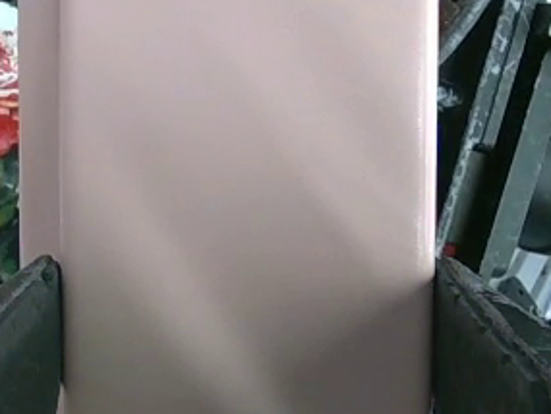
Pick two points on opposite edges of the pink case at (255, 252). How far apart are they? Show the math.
True size ~ 8.0 cm
Endpoints: (24, 252), (432, 252)
Size in the image = 432 - 24 = 408 px
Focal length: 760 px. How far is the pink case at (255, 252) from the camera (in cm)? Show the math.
Distance = focal length * true size / size in the image = 760 * 8.0 / 408 = 14.9 cm
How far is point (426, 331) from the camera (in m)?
0.136
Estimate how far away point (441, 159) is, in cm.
21.6
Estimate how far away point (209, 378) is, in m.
0.138
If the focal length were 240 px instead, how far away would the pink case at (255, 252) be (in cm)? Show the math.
Distance = focal length * true size / size in the image = 240 * 8.0 / 408 = 4.7 cm
